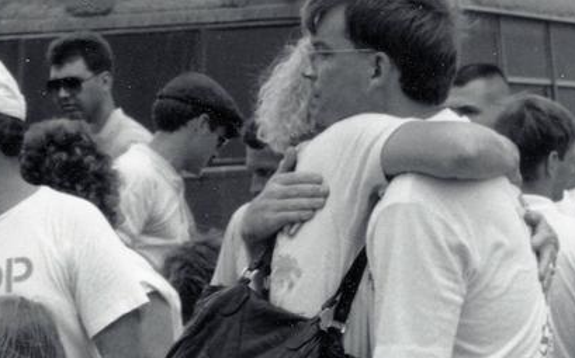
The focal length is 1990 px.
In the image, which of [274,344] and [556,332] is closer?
[274,344]

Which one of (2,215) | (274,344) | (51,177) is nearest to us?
(274,344)

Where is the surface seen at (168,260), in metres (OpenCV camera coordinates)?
(-0.38, 0.26, 6.36)

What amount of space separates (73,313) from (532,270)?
1.76 meters

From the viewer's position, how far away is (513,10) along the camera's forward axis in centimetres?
1299

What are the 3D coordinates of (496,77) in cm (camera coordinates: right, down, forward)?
(84, -41, 804)

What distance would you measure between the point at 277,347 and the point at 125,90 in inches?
340

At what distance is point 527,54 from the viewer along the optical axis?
1310 centimetres

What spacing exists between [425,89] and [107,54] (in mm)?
5019

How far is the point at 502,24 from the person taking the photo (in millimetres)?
12810

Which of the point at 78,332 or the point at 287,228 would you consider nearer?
the point at 287,228

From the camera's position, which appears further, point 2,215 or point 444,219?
point 2,215

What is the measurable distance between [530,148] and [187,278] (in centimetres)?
114

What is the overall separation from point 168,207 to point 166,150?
0.28 m

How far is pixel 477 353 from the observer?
3320mm

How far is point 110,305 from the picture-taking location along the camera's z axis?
486cm

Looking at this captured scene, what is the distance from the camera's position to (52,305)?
4.83 metres

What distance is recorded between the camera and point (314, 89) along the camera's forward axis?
3423 mm

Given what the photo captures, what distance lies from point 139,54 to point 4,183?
265 inches

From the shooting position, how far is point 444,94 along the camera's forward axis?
3.47 meters

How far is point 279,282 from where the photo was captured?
3342 millimetres

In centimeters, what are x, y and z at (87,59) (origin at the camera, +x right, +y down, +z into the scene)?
(-82, -49, 829)

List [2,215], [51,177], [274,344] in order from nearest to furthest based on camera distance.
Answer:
1. [274,344]
2. [2,215]
3. [51,177]
